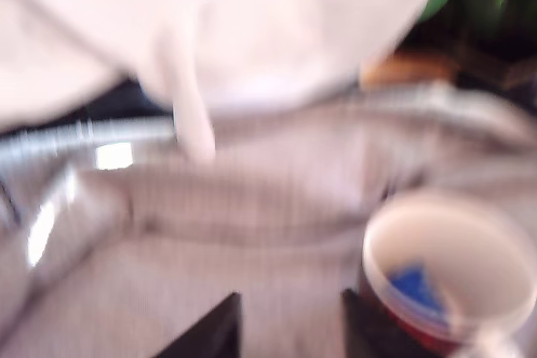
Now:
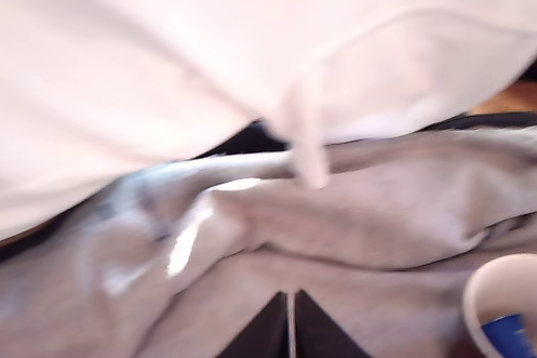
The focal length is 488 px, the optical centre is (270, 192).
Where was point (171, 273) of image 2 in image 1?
[29, 266]
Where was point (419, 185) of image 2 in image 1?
[312, 152]
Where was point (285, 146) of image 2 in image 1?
[167, 118]
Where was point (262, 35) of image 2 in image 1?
out of view
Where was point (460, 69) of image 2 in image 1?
[343, 23]
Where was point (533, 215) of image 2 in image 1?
[426, 176]
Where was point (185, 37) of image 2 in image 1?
out of view
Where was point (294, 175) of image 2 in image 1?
[177, 146]
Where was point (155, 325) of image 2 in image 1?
[15, 330]
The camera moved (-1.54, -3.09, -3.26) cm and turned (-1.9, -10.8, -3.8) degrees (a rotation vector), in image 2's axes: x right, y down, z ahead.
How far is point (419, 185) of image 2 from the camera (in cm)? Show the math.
Match in image 1: (312, 152)
Lens distortion: small
Without the rotation = (312, 152) rotated by (1.9, 10.8, 3.8) degrees = (411, 140)
Parallax in y = 140 - 185 = -45 px
Pixels from centre = 140 - 192 = -52 px
Depth = (focal length × move down - pixels from centre × move ahead) / parallax = (488 × (-3.09) - (-52) × (-3.26)) / (-45) = (-1507.92 - 169.52) / (-45) = -1677.44 / (-45) = 37.3 cm
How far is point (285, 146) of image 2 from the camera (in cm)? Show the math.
Match in image 1: (167, 118)
Lens distortion: small
Without the rotation = (167, 118) rotated by (1.9, 10.8, 3.8) degrees = (266, 99)
Parallax in y = 99 - 146 = -47 px
Pixels from centre = 99 - 192 = -93 px
Depth = (focal length × move down - pixels from centre × move ahead) / parallax = (488 × (-3.09) - (-93) × (-3.26)) / (-47) = (-1507.92 - 303.18) / (-47) = -1811.1 / (-47) = 38.5 cm
